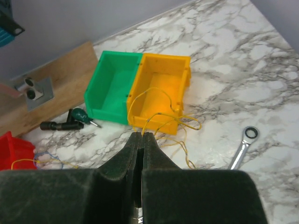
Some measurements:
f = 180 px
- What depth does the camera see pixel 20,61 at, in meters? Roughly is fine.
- Approximately 0.64 meters.
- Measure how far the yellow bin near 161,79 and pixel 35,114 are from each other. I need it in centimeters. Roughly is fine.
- roughly 40 centimeters
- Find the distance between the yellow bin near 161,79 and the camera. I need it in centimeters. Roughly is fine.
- Looks like 51 centimeters.
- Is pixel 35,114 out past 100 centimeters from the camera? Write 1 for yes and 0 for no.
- 0
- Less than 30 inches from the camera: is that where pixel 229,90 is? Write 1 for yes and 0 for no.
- 1
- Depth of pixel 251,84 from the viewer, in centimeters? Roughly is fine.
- About 45 centimeters from the camera.
